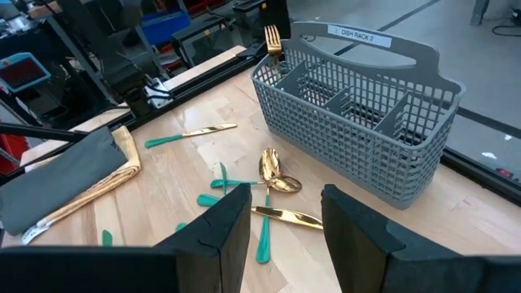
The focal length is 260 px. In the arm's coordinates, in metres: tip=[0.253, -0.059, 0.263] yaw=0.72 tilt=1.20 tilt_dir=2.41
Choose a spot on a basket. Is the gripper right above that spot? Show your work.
Basket: pixel (364, 115)
Spot straight below the gripper: below the image
Gap right in the image ≈ 0.103 m
Gap up in the image ≈ 0.296 m
Image right, in the arm's axes = (cos(yaw), sin(yaw)) = (cos(0.72), sin(0.72)) = (0.752, 0.659)
Image up, in the arm's axes = (-sin(yaw), cos(yaw)) = (-0.659, 0.752)
Move = gap right × image right + gap up × image up = 0.103 × (0.752, 0.659) + 0.296 × (-0.659, 0.752) = (-0.118, 0.290) m
Goal = tip + move = (0.253, -0.059) + (-0.118, 0.290) = (0.135, 0.231) m
Length of the move = √((-0.118)² + 0.290²) = 0.313 m
Lined up (within 0.02 m)? 0.313 ≥ 0.02, so no
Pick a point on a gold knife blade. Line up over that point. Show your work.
Gold knife blade: pixel (294, 216)
Spot straight below the gripper: below the image
Gap right in the image ≈ -0.042 m
Gap up in the image ≈ 0.158 m
Image right, in the arm's axes = (cos(yaw), sin(yaw)) = (cos(0.72), sin(0.72)) = (0.752, 0.659)
Image up, in the arm's axes = (-sin(yaw), cos(yaw)) = (-0.659, 0.752)
Move = gap right × image right + gap up × image up = -0.042 × (0.752, 0.659) + 0.158 × (-0.659, 0.752) = (-0.136, 0.091) m
Goal = tip + move = (0.253, -0.059) + (-0.136, 0.091) = (0.117, 0.032) m
Length of the move = √((-0.136)² + 0.091²) = 0.164 m
Lined up already (within 0.02 m)? 0.164 ≥ 0.02, so no
